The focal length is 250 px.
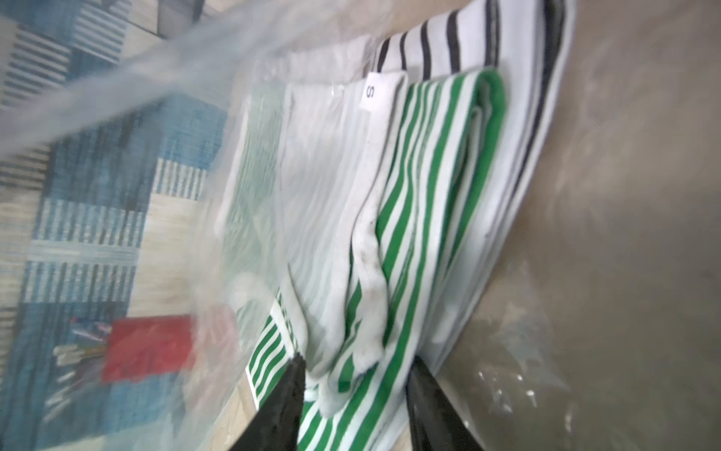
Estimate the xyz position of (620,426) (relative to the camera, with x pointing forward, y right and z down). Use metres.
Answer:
(0.065, 0.068, 0.049)

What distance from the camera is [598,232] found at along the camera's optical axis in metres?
0.07

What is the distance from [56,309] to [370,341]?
2.206 ft

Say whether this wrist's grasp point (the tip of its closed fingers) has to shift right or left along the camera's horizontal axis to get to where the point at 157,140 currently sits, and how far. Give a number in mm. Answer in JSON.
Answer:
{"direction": "left", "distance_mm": 343}

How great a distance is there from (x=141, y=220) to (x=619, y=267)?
696 mm

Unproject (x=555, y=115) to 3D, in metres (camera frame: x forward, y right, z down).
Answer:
(0.082, 0.065, -0.033)

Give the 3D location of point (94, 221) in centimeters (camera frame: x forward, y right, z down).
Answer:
(48.8, -50.8, -0.2)

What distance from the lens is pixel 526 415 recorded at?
8.0cm

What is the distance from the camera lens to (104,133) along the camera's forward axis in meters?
0.42

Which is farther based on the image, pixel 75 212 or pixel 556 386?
pixel 75 212

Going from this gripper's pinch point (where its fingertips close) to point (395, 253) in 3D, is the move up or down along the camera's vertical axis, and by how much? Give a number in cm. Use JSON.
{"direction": "up", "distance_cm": 3.8}

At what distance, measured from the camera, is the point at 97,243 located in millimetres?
492

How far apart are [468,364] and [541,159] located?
73mm

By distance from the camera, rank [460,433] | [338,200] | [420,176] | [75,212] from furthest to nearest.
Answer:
1. [75,212]
2. [338,200]
3. [420,176]
4. [460,433]

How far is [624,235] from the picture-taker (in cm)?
6.9

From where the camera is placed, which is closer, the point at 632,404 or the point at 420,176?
the point at 632,404

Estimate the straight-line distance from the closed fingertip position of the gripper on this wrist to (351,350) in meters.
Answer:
0.009

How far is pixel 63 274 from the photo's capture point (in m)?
0.47

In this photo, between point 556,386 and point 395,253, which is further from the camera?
point 395,253

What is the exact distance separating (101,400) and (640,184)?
2.527 feet

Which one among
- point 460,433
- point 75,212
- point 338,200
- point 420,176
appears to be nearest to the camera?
point 460,433

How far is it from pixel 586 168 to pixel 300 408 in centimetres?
11.5

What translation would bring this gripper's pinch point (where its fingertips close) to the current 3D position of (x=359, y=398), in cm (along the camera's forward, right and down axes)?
(1.0, 0.1, 1.7)

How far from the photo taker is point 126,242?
1.699ft

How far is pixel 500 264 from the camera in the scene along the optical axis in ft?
0.30

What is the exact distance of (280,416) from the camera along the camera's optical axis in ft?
0.21
